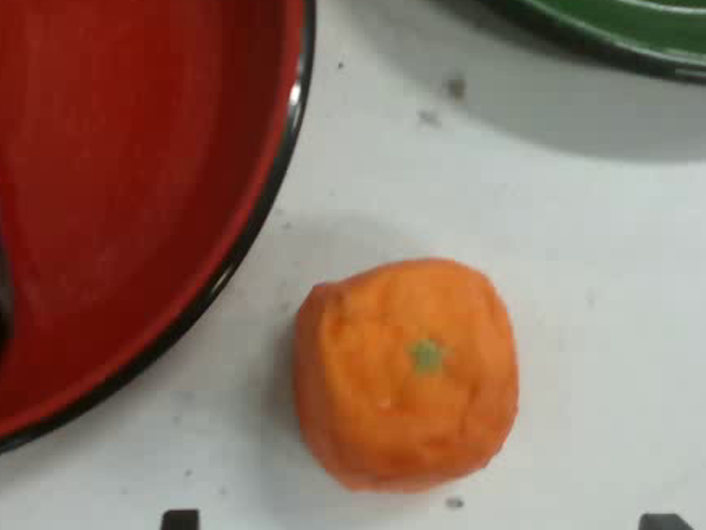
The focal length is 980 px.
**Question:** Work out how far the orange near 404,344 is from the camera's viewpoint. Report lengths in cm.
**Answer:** In this image, the depth of the orange near 404,344 is roughly 22.9 centimeters.

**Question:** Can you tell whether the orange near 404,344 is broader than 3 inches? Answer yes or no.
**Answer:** No

